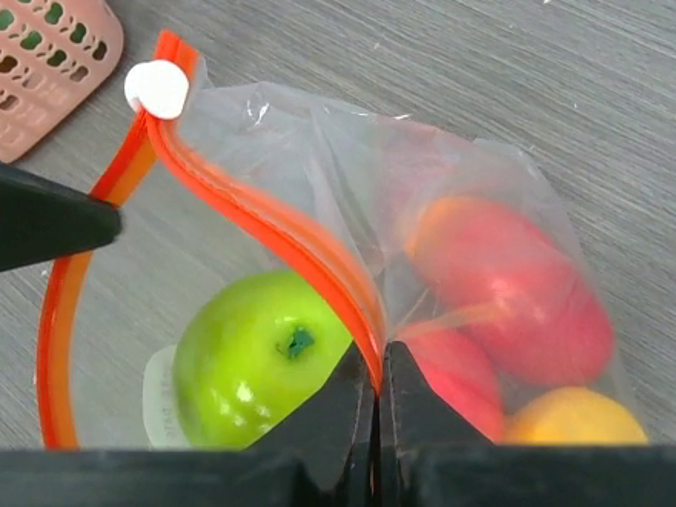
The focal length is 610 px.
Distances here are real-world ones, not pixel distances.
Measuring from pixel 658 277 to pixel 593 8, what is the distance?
0.567 feet

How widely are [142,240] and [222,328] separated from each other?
24.3 centimetres

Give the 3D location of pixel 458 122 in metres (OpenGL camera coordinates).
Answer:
(0.075, 0.081, -0.373)

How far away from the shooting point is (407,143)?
37.8 centimetres

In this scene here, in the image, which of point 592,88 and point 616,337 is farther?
point 592,88

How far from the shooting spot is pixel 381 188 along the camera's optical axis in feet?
1.220

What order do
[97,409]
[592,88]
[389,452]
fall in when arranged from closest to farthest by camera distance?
[389,452], [592,88], [97,409]

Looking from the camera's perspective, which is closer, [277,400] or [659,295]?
[277,400]

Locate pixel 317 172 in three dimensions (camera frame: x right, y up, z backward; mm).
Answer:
(-12, 51, -388)

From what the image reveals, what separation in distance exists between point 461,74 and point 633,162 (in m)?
0.119

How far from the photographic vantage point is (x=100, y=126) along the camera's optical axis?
1.515 ft

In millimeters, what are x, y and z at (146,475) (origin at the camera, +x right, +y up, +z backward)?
(-11, -12, -34)

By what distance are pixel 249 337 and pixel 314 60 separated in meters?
0.273

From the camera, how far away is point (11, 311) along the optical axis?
0.444 meters

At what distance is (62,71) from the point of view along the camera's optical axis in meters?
0.431

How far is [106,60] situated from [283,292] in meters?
0.326

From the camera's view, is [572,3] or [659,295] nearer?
[659,295]

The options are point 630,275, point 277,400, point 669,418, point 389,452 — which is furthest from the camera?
point 630,275

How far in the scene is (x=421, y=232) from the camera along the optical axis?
349mm

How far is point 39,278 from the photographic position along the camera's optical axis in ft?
1.456

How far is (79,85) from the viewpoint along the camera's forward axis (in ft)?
1.465

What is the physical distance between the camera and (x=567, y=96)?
0.356 m

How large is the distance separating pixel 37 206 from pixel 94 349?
0.846 feet
